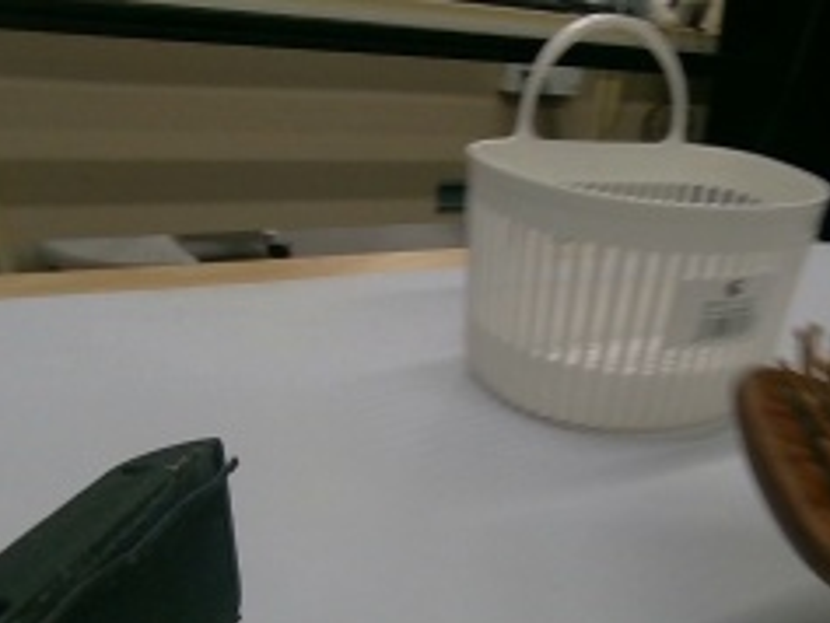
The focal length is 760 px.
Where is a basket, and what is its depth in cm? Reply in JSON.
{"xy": [635, 281], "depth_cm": 28.7}
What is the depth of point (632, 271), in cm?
28.4
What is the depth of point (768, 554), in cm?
26.7
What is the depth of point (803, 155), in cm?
147.9
